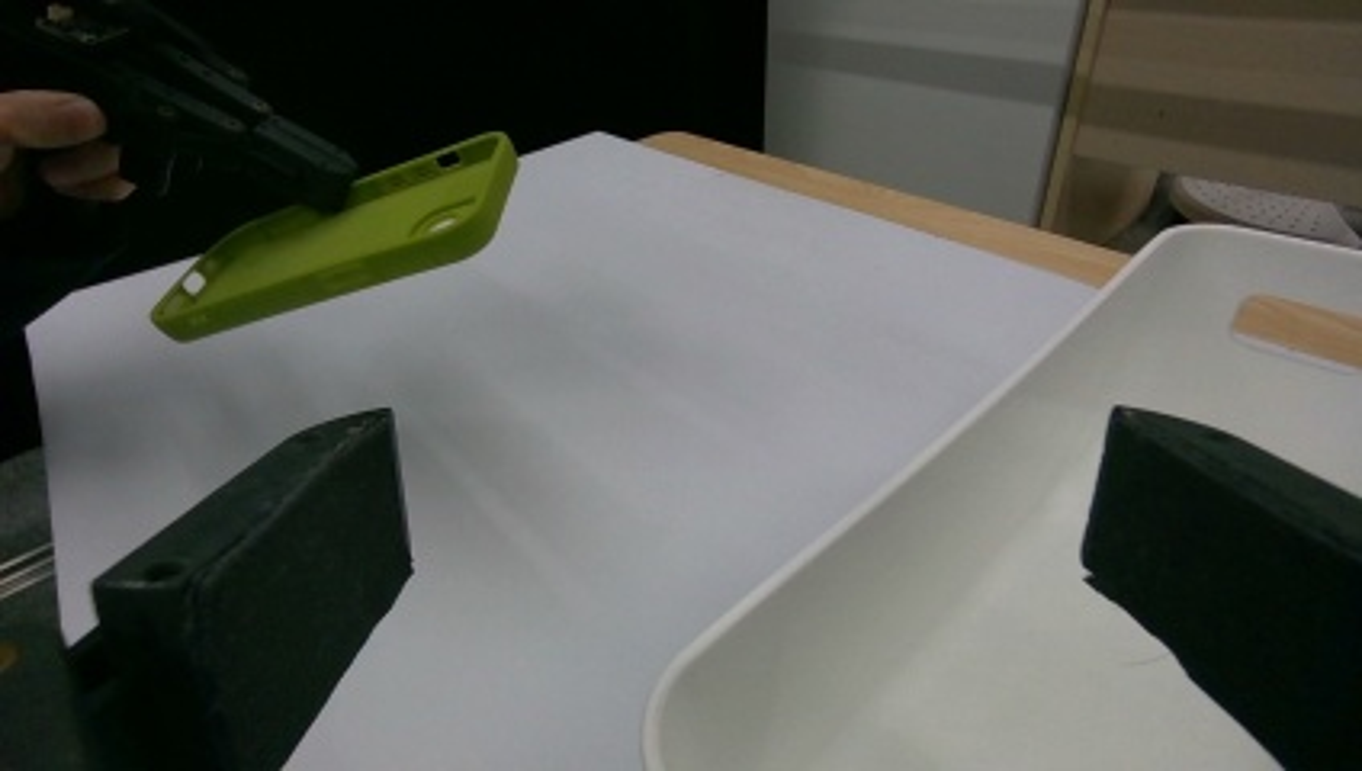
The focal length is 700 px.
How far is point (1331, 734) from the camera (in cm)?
6.4
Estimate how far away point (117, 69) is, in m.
0.267
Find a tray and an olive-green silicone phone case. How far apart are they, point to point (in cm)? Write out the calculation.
Tray: pixel (923, 650), depth ~ 22.4 cm
Olive-green silicone phone case: pixel (419, 216), depth ~ 27.2 cm
Gap in the image plane ~ 23.5 cm
Depth gap = 27.2 - 22.4 = 4.8 cm
Total distance = sqrt(gap in the image plane**2 + depth gap**2) = sqrt(23.5**2 + 4.8**2) = 24.0 cm
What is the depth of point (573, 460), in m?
0.320
